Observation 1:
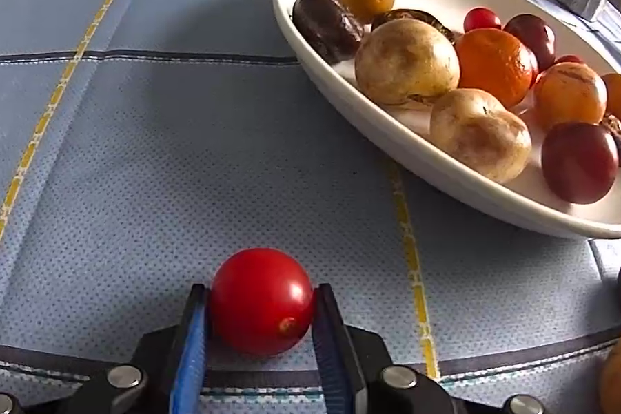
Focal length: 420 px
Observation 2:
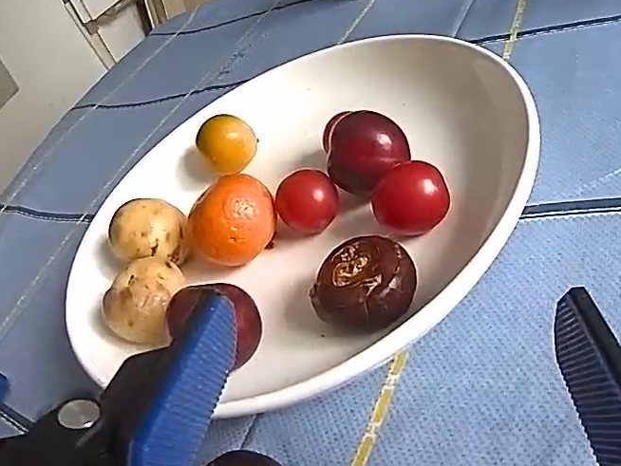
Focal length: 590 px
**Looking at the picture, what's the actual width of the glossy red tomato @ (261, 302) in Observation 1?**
I'd put it at 28mm.

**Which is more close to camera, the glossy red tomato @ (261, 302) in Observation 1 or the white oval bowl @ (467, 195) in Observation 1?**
It's the glossy red tomato.

